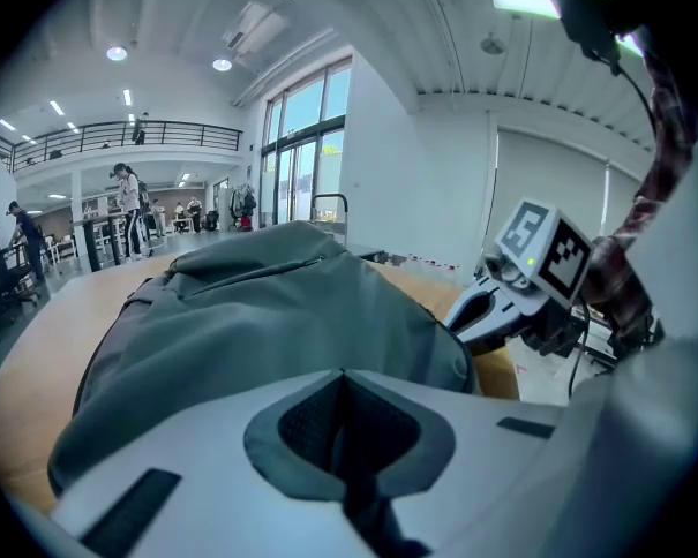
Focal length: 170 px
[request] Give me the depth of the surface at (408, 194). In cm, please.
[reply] The camera is separated from the surface at (408, 194) by 242.6 cm.
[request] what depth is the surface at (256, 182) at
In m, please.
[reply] The depth of the surface at (256, 182) is 4.725 m.
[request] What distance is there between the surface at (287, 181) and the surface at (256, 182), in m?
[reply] The direct distance between the surface at (287, 181) and the surface at (256, 182) works out to 1.463 m.
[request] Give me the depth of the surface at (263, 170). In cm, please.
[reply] The camera sees the surface at (263, 170) at a depth of 463.7 cm.
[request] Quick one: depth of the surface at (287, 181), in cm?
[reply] Seen from the camera, the surface at (287, 181) lies at a depth of 418.2 cm.
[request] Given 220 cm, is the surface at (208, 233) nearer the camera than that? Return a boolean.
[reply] False
